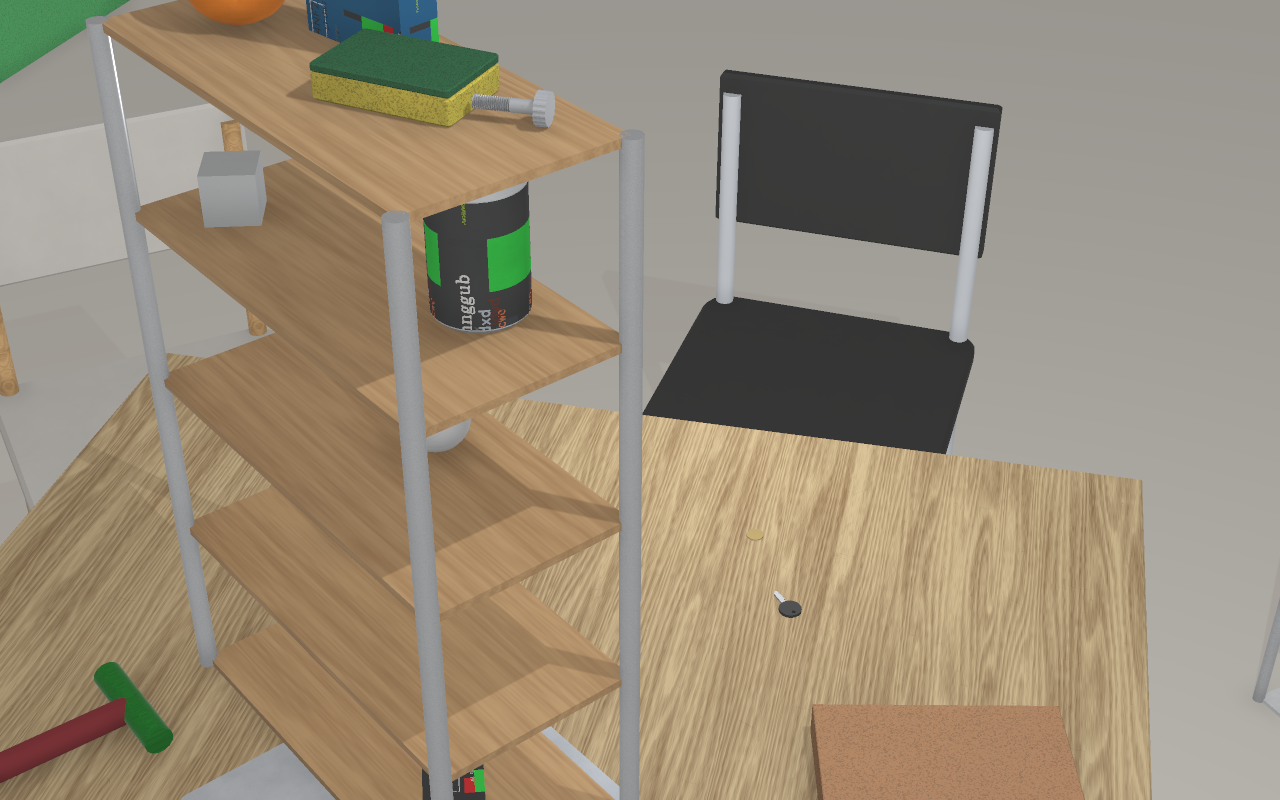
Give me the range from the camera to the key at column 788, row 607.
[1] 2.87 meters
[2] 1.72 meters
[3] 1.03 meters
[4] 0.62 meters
2
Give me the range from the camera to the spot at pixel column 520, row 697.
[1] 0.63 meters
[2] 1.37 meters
2
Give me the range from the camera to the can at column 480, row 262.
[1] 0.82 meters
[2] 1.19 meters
2
